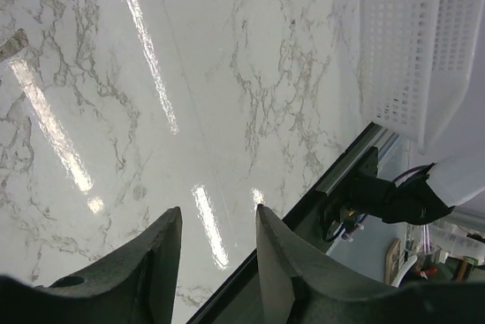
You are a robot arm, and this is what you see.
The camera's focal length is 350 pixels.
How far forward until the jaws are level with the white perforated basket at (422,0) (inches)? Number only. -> 12.8
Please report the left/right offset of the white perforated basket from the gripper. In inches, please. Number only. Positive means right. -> 9.4
